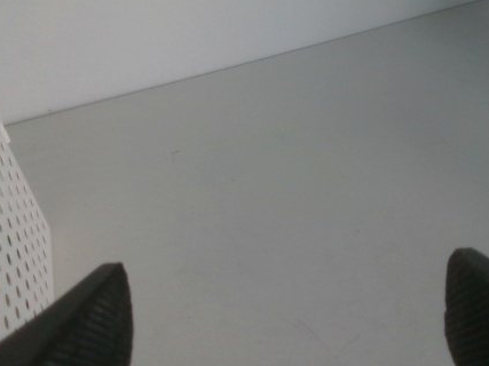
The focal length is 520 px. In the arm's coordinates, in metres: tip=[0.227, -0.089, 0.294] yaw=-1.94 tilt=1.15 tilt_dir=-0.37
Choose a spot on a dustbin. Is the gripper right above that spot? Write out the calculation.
Dustbin: pixel (9, 229)
Going straight down, the gripper lands: below the picture
Offset right in the picture ≈ -0.189 m
Offset up in the picture ≈ 0.159 m
Picture right, in the arm's axes = (cos(yaw), sin(yaw)) = (cos(-1.94), sin(-1.94)) = (-0.361, -0.933)
Picture up, in the arm's axes = (-sin(yaw), cos(yaw)) = (0.933, -0.361)
Move = offset right × picture right + offset up × picture up = -0.189 × (-0.361, -0.933) + 0.159 × (0.933, -0.361) = (0.217, 0.119) m
Goal = tip + move = (0.227, -0.089) + (0.217, 0.119) = (0.444, 0.030) m
Length of the move = √(0.217² + 0.119²) = 0.247 m
Lined up (within 0.02 m)? 0.247 ≥ 0.02, so no
